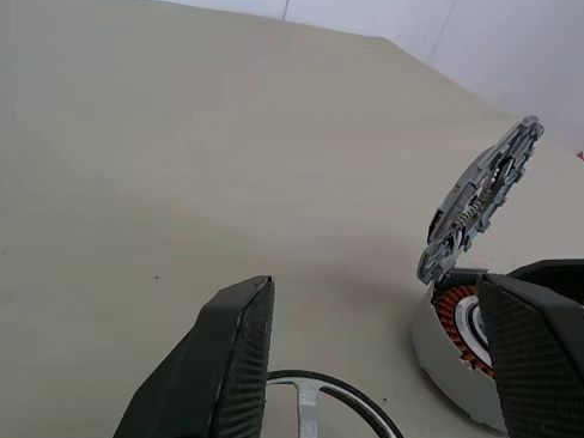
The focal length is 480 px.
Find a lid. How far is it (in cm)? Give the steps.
Pixel: (456, 214)
Edge pixels: (421, 279), (532, 116)
Span in the image = √((532 − 421)² + (279 − 116)²) = 197 px
True span ≈ 8.6 cm
Distance from the camera = focal length × true span ÷ span in the image = 480 × 8.6 ÷ 197 = 21.0 cm
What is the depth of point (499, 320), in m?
0.094
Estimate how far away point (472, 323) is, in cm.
22.8
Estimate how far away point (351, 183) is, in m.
0.361
